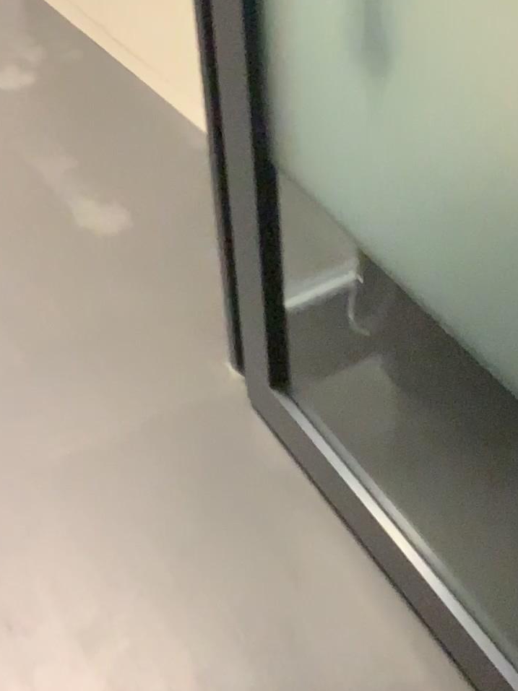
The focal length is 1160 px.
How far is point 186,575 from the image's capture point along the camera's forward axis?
167 cm

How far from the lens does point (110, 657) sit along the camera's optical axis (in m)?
1.57

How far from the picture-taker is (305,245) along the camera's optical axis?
2222 millimetres

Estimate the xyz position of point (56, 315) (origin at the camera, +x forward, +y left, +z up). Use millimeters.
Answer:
(2141, 366, 53)

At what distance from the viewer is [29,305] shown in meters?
2.17

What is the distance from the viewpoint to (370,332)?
1850 millimetres

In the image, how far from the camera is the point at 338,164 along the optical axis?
1.36 metres

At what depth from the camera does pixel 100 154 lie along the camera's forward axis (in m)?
2.57

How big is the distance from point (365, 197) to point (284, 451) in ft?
1.98

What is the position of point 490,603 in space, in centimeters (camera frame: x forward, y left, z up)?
(157, -32, -36)

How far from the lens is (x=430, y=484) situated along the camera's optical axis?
1.78 meters

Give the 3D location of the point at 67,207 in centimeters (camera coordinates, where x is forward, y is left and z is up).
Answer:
(242, 39, 28)

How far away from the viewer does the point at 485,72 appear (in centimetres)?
102
